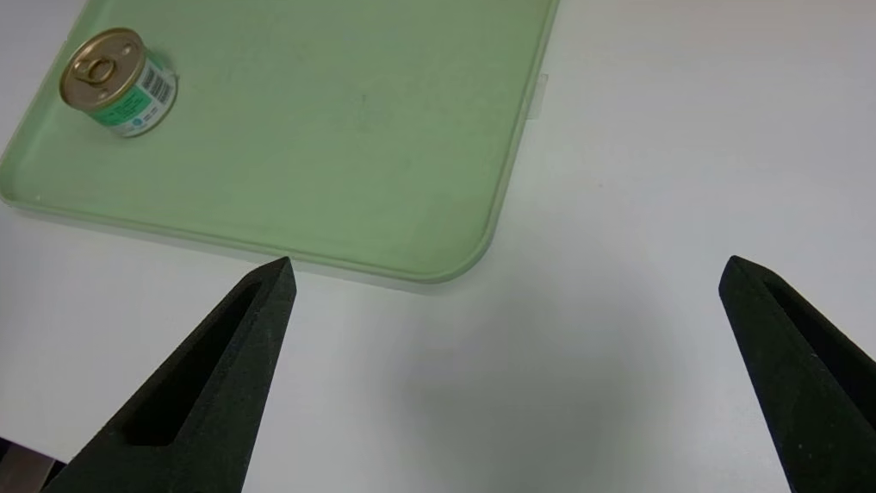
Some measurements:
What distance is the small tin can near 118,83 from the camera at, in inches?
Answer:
14.2 inches
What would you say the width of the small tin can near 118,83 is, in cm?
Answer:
7.6 centimeters
